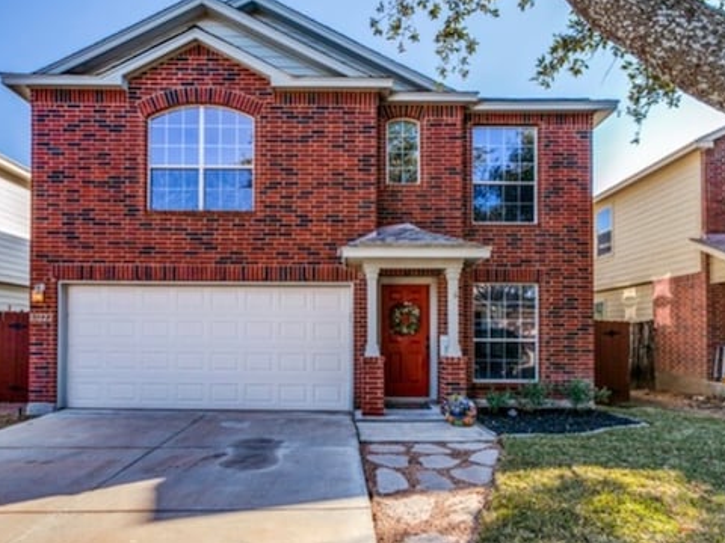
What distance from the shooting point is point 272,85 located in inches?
368

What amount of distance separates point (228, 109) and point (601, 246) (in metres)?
12.3

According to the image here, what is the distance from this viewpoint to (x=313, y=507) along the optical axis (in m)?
4.51

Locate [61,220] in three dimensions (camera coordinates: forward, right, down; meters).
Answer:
(9.50, -4.85, -0.81)

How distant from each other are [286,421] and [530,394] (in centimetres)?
396

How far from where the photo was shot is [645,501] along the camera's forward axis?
4.42 metres

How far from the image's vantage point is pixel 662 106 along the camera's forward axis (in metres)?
8.08

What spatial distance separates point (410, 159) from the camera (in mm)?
9888

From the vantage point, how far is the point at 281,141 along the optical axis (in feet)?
31.0

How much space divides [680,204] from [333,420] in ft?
33.0

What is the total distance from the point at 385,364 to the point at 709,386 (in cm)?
775

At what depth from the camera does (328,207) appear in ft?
30.8

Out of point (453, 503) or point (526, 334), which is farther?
point (526, 334)

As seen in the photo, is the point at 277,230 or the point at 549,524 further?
the point at 277,230

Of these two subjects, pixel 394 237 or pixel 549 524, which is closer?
pixel 549 524

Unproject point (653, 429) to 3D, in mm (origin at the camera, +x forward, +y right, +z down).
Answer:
(7619, 4024, 2183)

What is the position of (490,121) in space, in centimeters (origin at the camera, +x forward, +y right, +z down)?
(1002, 227, -266)

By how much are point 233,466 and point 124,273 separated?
15.7ft

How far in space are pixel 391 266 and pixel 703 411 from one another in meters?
6.54

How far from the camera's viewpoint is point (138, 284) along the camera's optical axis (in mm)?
9488

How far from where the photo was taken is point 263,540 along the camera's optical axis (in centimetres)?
391
